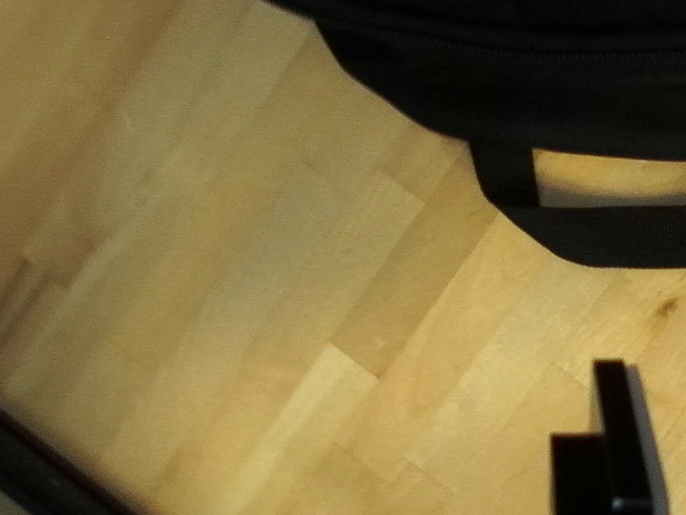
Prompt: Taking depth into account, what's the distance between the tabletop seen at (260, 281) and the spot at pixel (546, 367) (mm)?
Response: 130 millimeters

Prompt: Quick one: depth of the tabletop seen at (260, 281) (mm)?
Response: 412 millimeters

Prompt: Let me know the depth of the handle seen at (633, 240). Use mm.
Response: 360 millimeters

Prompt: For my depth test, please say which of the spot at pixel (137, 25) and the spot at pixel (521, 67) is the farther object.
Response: the spot at pixel (137, 25)

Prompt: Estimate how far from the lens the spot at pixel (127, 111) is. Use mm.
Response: 432 millimeters

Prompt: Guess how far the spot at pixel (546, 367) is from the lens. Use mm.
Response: 373 millimeters

